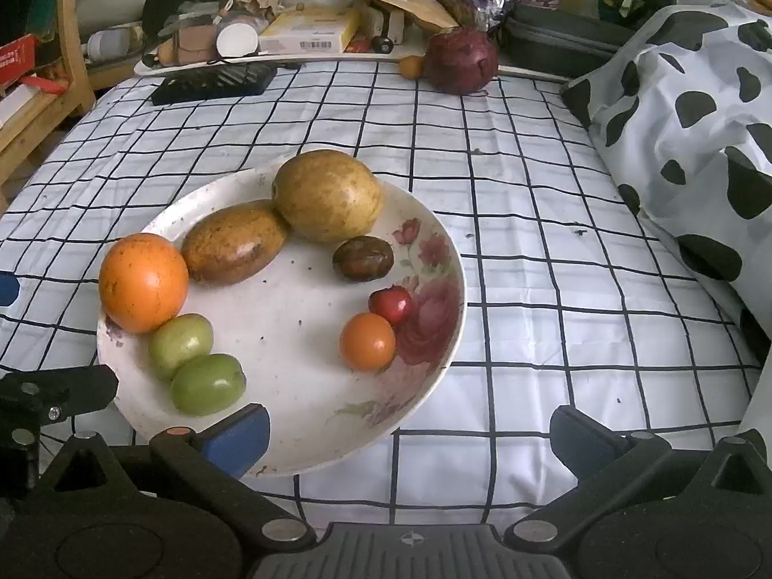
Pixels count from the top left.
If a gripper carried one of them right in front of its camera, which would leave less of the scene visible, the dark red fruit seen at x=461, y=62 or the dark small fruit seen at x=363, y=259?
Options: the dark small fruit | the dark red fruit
the dark red fruit

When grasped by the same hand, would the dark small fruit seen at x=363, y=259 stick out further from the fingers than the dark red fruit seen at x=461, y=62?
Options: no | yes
no

